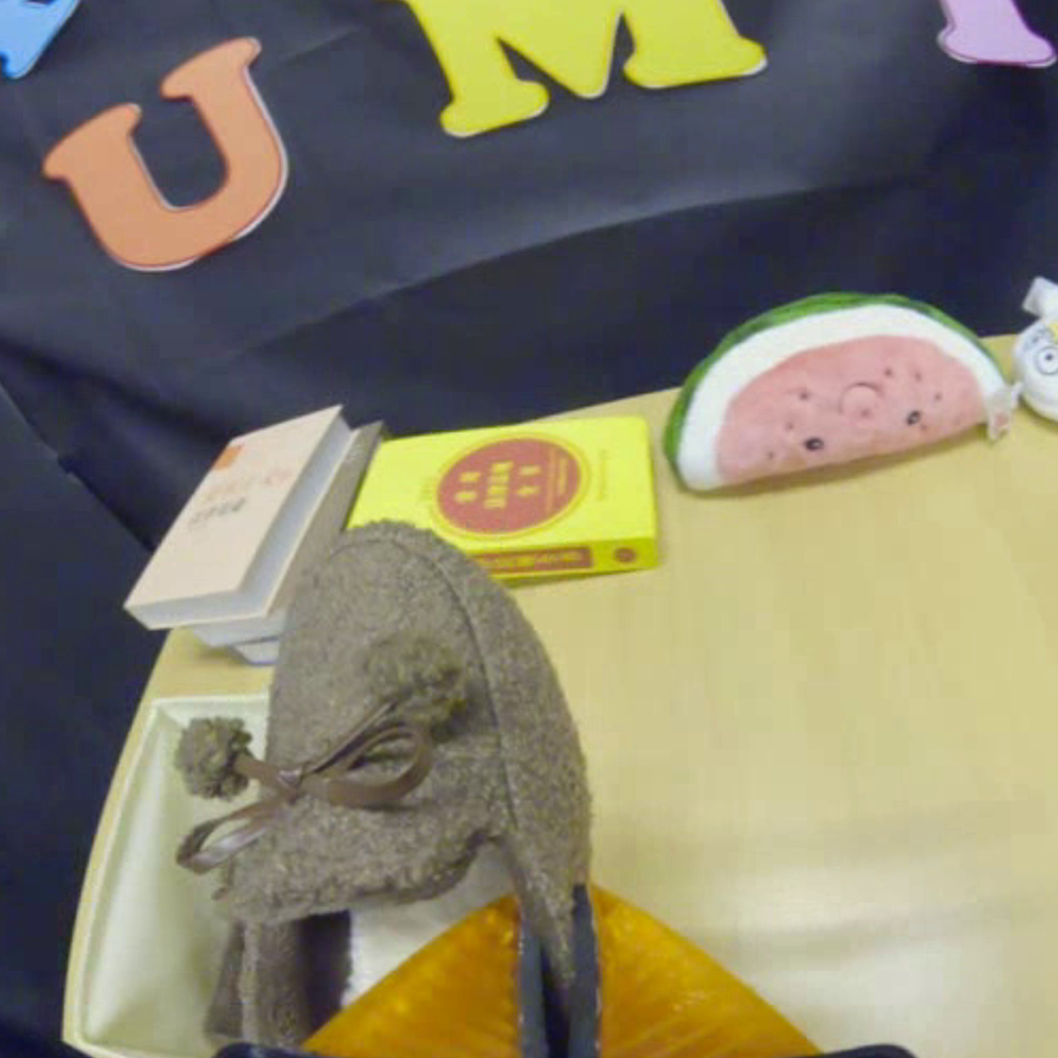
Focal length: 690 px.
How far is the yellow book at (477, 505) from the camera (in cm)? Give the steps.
Actual size ≈ 26.9 cm
Edges: (349, 517), (655, 489)
Size in pixels = sqrt((655 - 349)^2 + (517 - 489)^2) = 307 px
Distance = focal length * actual size / size in pixels = 690 * 26.9 / 307 = 60.5 cm
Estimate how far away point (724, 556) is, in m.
0.538
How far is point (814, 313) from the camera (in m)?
0.498
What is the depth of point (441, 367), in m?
0.807
